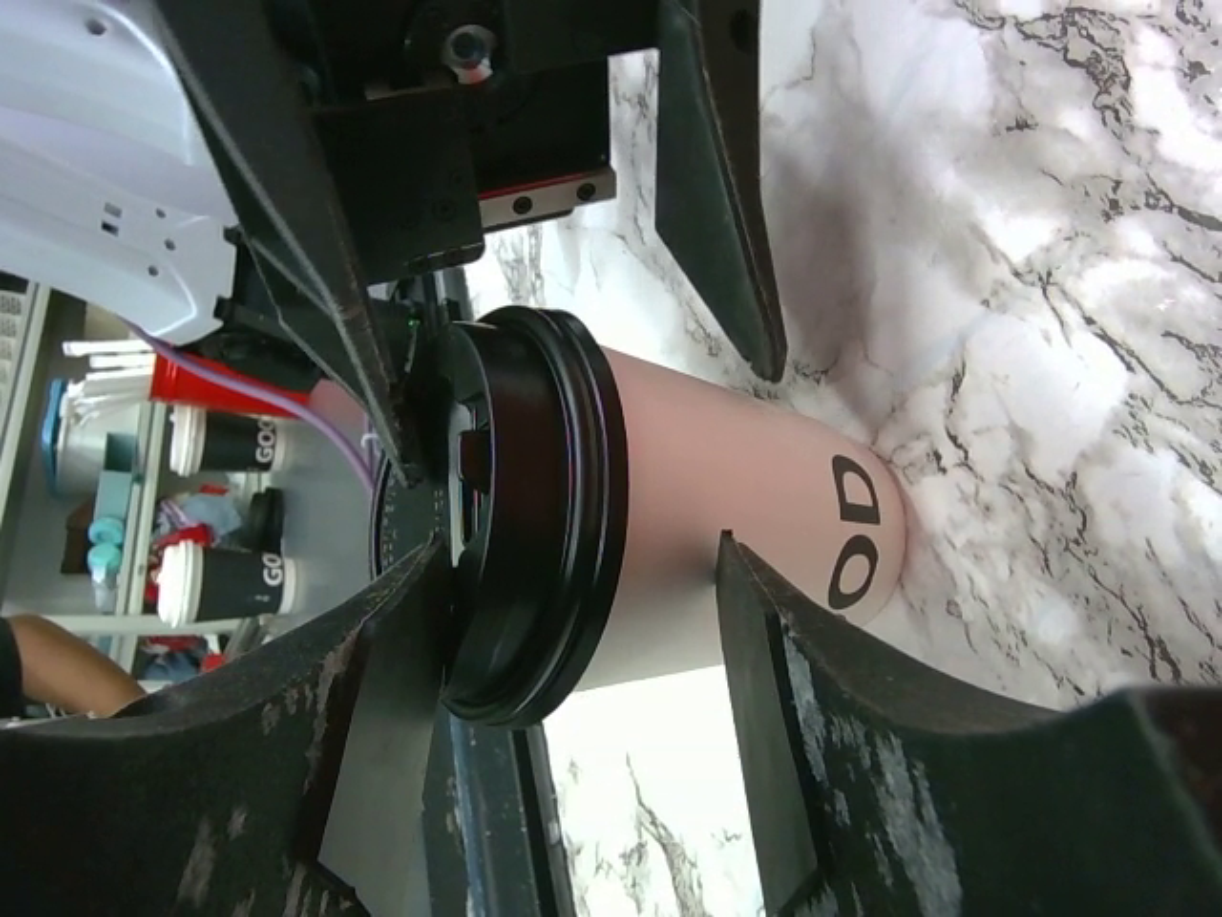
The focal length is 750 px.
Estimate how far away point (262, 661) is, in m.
0.089
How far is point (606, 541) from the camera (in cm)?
13.2
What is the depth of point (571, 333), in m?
0.148
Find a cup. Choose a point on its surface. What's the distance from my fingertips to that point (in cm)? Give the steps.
Where the fingertips would meet: at (585, 561), depth ≈ 14.9 cm
Cup: at (205, 583), depth ≈ 75.2 cm
Ahead = object depth − fingertip depth = 75.2 − 14.9 = 60.3 cm
Right of the fingertips ≈ -41.0 cm
Down from the fingertips ≈ 10.3 cm
Straight-line distance = √(ahead² + right² + down²) = √(60.3² + (-41.0)² + 10.3²) = 73.6 cm
